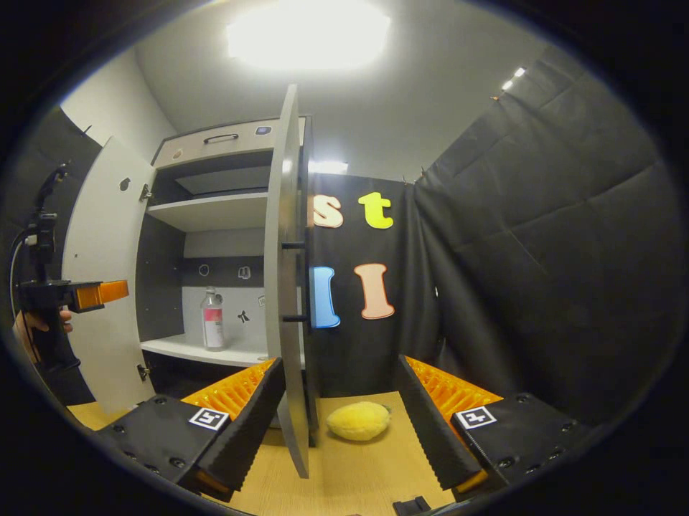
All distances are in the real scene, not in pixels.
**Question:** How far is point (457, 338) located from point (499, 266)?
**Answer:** 0.443 metres

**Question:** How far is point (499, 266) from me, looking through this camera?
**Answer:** 0.728 metres

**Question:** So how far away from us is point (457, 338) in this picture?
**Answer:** 0.922 metres

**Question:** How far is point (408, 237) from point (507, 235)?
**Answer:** 0.605 metres

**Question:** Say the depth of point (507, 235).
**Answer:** 0.690 metres

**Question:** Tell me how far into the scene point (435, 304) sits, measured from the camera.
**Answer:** 1.099 metres

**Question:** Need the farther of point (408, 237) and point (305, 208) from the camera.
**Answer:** Point (408, 237)

